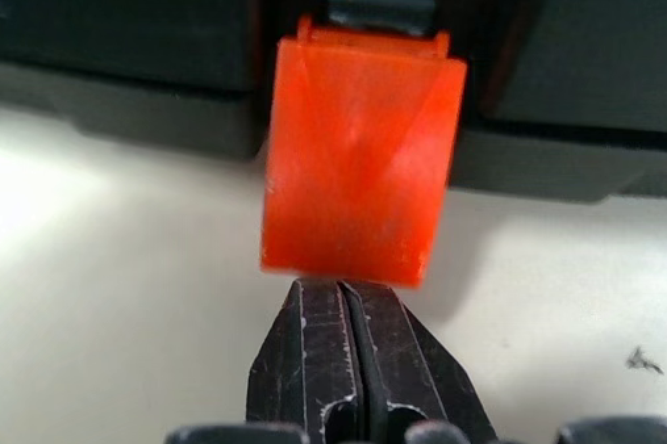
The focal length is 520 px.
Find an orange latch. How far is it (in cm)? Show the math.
Pixel: (366, 107)
Endpoints: (347, 277), (375, 34)
Span in pixels = √((375 - 347)² + (277 - 34)²) = 245 px
True span ≈ 3.9 cm
Depth = focal length × true span / span in pixels = 520 × 3.9 / 245 = 8.3 cm
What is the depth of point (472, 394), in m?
0.066
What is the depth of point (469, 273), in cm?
10.4
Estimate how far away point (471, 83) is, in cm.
8.0
